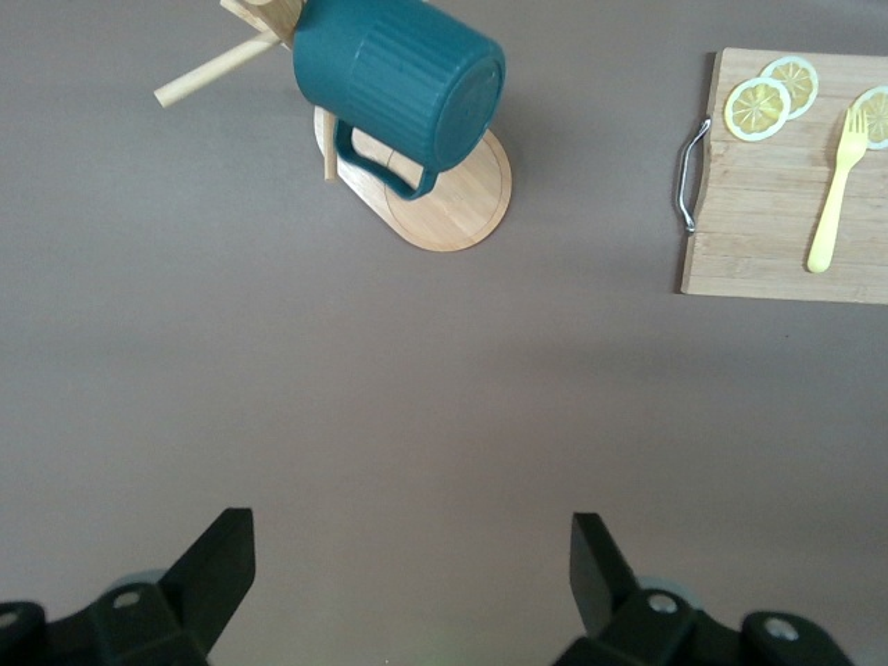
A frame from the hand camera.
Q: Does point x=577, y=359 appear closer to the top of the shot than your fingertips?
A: yes
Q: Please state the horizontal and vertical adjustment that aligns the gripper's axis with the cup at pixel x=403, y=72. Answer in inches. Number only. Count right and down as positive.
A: -1, -7
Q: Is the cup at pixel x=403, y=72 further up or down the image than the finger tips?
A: up
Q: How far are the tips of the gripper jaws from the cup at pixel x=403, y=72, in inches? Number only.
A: 9
